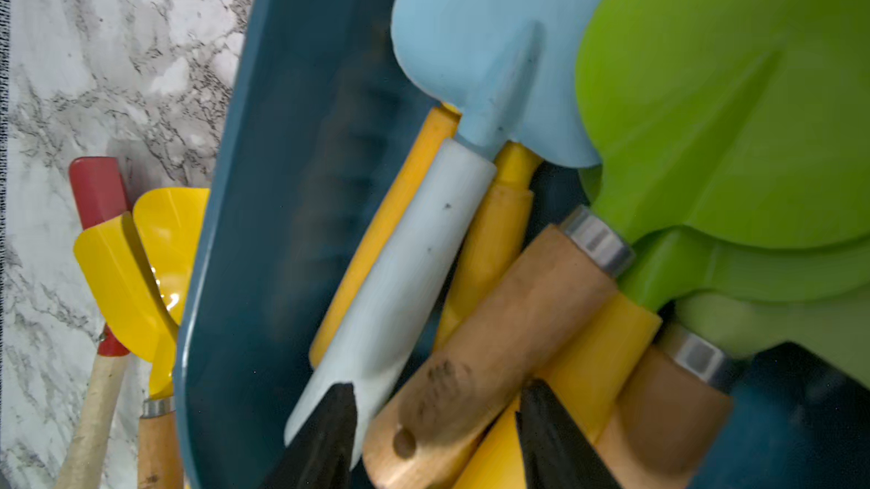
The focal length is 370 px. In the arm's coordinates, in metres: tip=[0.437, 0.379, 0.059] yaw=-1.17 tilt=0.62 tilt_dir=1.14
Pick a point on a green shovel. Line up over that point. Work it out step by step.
Green shovel: pixel (782, 75)
Where the gripper would land: (438, 408)
Error right in the image ≈ 0.071 m
Error up in the image ≈ 0.075 m
Image right, in the arm's axes = (cos(yaw), sin(yaw)) = (cos(-1.17), sin(-1.17)) = (0.390, -0.921)
Image up, in the arm's axes = (-sin(yaw), cos(yaw)) = (0.921, 0.390)
Move = error right × image right + error up × image up = 0.071 × (0.390, -0.921) + 0.075 × (0.921, 0.390) = (0.097, -0.036) m
Target = tip + move = (0.437, 0.379) + (0.097, -0.036) = (0.534, 0.343) m
Length of the move = √(0.097² + (-0.036)²) = 0.103 m
Lined up to begin with (within 0.02 m)? 0.103 ≥ 0.02, so no
